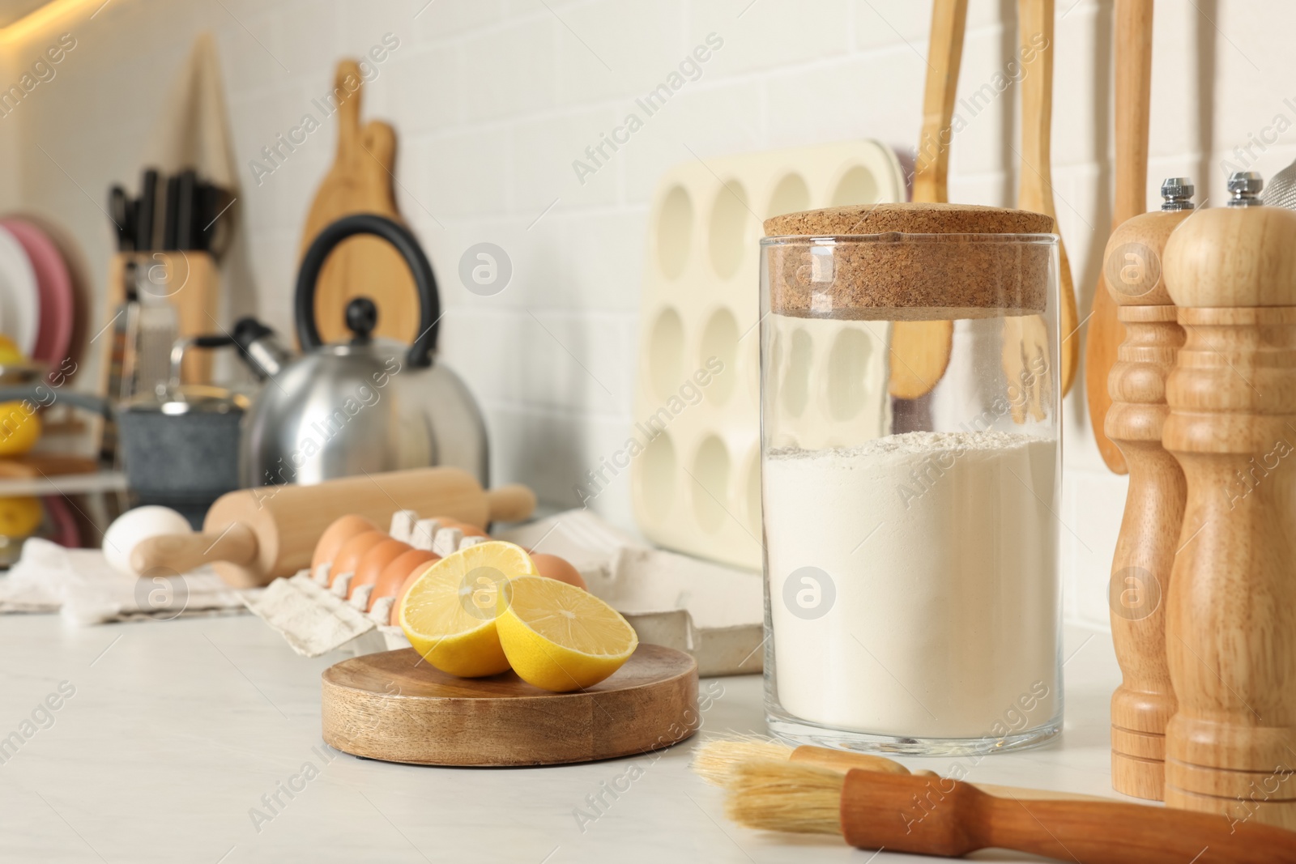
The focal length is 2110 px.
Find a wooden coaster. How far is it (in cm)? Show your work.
Position in the image: (505, 712)
Opposite edges: (324, 715), (695, 710)
Size in pixels = √((695 - 324)² + (715 - 710)²) = 371 px
Actual size ≈ 12.6 cm
Depth = focal length × actual size / size in pixels = 2110 × 12.6 / 371 = 71.7 cm
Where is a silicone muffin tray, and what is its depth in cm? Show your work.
Position in the image: (723, 342)
Opposite edges: (684, 552), (782, 151)
Size in pixels = √((782 - 684)² + (552 - 151)²) = 413 px
Actual size ≈ 21.1 cm
Depth = focal length × actual size / size in pixels = 2110 × 21.1 / 413 = 107.8 cm
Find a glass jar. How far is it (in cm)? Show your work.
Position in the image: (913, 475)
Opposite edges: (901, 203), (917, 751)
Size in pixels = √((917 - 901)² + (751 - 203)²) = 548 px
Actual size ≈ 18.3 cm
Depth = focal length × actual size / size in pixels = 2110 × 18.3 / 548 = 70.5 cm
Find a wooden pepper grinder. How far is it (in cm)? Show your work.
Position in the image: (1144, 488)
Opposite edges: (1140, 794), (1165, 183)
Size in pixels = √((1165 - 1140)² + (794 - 183)²) = 612 px
Actual size ≈ 18.7 cm
Depth = focal length × actual size / size in pixels = 2110 × 18.7 / 612 = 64.5 cm
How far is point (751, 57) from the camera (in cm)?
108.5
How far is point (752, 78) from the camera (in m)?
1.087
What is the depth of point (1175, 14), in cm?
81.6
